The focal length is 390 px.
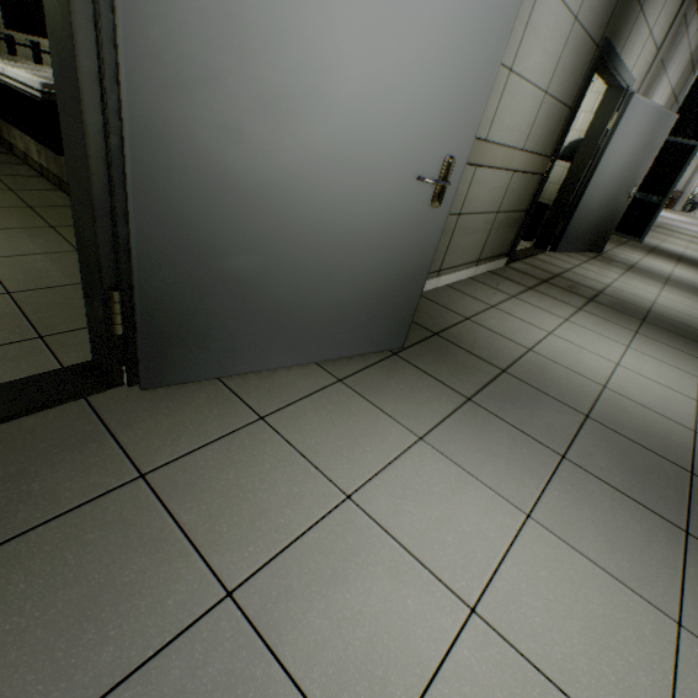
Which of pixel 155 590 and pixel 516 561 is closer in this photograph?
pixel 155 590

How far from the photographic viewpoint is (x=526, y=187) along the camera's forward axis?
4.08 metres

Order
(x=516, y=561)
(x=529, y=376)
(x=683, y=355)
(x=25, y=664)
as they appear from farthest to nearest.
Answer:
(x=683, y=355) → (x=529, y=376) → (x=516, y=561) → (x=25, y=664)

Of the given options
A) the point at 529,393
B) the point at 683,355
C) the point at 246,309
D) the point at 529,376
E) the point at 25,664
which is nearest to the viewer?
the point at 25,664

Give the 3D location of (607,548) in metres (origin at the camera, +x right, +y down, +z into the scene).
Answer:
(0.95, 0.74, 1.49)

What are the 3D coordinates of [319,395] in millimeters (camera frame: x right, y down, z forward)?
(-144, 223, 1872)

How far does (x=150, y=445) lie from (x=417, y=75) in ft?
5.58

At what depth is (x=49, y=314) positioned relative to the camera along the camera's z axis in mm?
1938

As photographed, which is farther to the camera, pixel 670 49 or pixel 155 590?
pixel 670 49

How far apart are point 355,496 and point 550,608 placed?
68 centimetres

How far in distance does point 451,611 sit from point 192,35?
179cm

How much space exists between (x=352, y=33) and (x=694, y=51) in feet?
29.3

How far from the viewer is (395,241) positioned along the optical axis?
189 centimetres

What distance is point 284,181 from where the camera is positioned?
4.74 feet

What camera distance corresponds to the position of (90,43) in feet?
3.42

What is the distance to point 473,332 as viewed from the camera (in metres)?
2.89

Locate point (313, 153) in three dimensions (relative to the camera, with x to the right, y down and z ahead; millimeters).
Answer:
(-134, -719, 1445)

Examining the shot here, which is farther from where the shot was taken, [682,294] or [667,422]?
[682,294]

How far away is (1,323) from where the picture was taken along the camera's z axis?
1.80m

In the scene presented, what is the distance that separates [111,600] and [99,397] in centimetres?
83

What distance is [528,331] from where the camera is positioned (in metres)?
3.14

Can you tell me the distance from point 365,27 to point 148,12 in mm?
678

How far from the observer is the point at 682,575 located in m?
1.46
